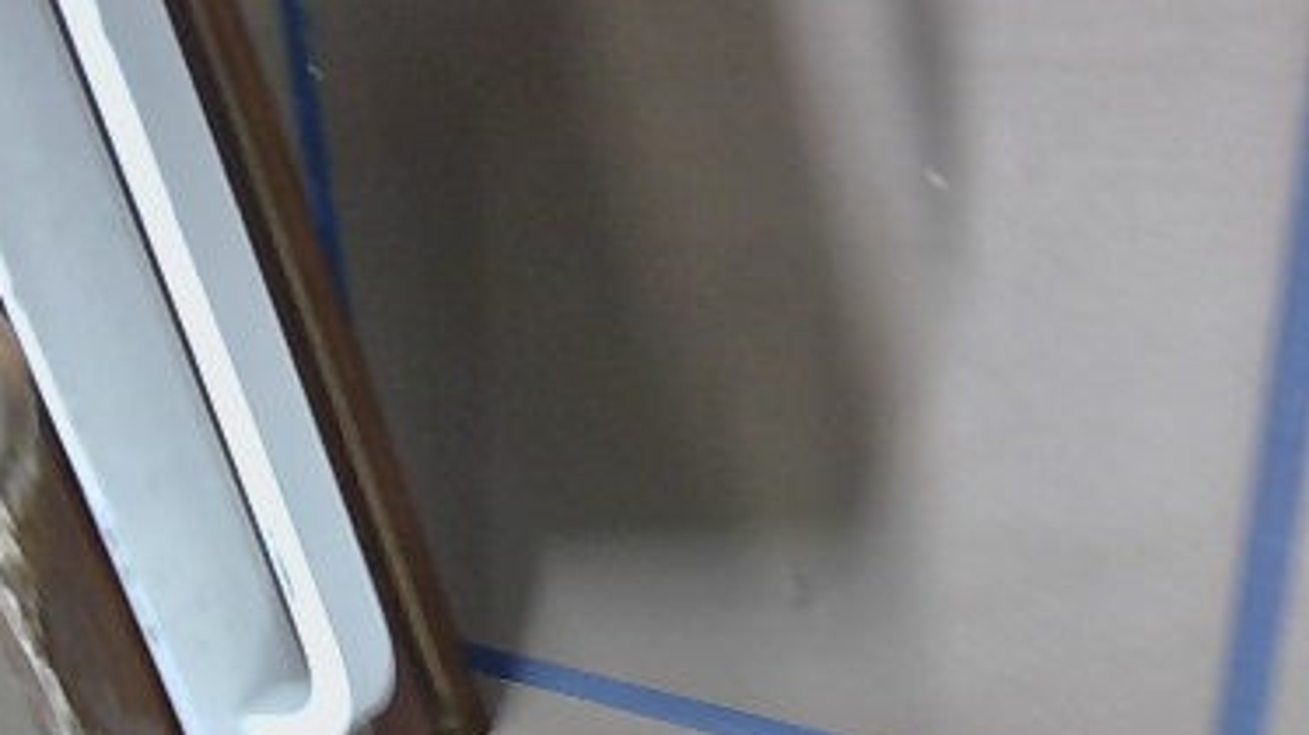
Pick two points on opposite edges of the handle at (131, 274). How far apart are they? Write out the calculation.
True size ≈ 3.7 cm
Endpoints: (13, 321), (244, 230)
Apparent size = √((244 - 13)² + (321 - 230)²) = 248 px
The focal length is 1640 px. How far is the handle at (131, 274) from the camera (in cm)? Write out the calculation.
Distance = focal length × true size / apparent size = 1640 × 3.7 / 248 = 24.5 cm
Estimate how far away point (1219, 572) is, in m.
0.331
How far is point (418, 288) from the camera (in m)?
0.424
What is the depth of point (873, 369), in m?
0.357
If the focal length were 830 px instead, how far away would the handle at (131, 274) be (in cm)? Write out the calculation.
Distance = focal length × true size / apparent size = 830 × 3.7 / 248 = 12.4 cm
